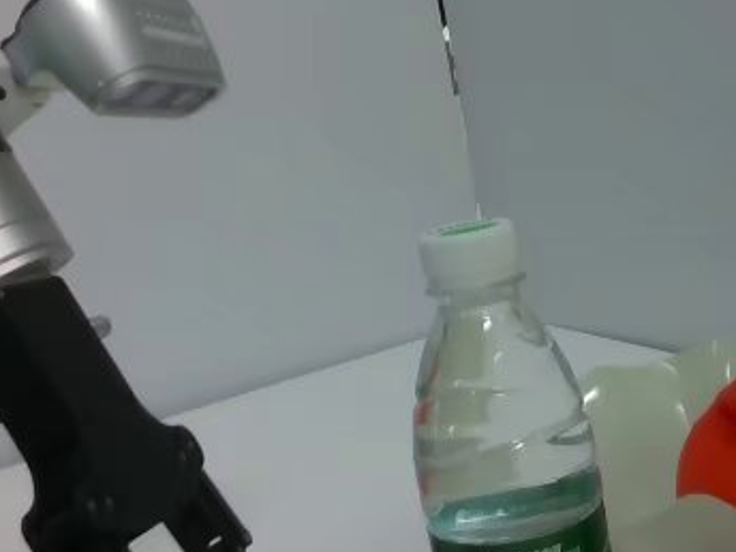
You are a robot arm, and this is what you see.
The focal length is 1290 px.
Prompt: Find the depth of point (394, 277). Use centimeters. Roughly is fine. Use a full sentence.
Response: Point (394, 277) appears at a camera distance of 102 centimeters.

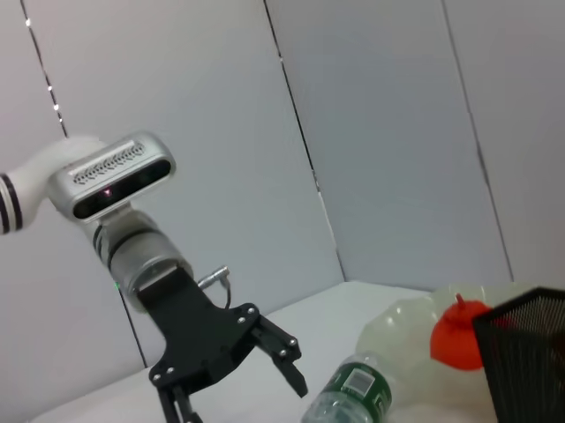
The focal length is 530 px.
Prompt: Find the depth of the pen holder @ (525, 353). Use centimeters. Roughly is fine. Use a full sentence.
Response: The pen holder @ (525, 353) appears at a camera distance of 36 centimeters.

